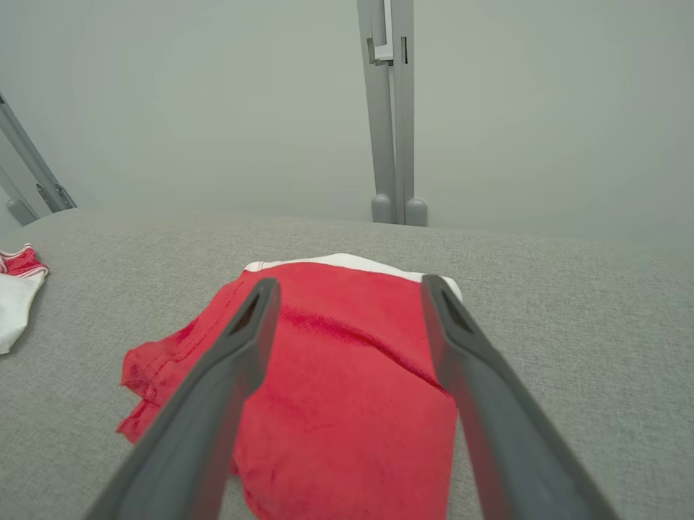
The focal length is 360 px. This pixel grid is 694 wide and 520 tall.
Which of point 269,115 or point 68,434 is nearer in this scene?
point 68,434

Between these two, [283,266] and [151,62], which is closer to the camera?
[283,266]

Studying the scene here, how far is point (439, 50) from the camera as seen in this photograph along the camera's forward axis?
501 millimetres

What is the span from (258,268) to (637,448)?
0.262 m

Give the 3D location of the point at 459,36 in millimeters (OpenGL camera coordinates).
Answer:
(153, 303, -482)

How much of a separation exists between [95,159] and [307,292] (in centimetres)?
96.0

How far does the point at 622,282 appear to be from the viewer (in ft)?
0.928

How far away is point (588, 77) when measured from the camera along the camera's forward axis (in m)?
0.463

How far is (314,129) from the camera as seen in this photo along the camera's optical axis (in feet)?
2.124

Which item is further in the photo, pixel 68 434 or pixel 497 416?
pixel 68 434

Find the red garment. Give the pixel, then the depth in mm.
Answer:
[345, 375], 192 mm

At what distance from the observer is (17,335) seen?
0.300m

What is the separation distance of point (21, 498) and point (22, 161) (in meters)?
1.125

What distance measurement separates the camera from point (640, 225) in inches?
21.97

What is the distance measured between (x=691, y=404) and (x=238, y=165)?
2.492 feet

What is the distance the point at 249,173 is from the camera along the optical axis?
2.498ft

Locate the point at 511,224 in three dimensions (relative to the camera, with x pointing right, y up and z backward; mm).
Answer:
(286, 61, -629)

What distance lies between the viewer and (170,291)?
332mm
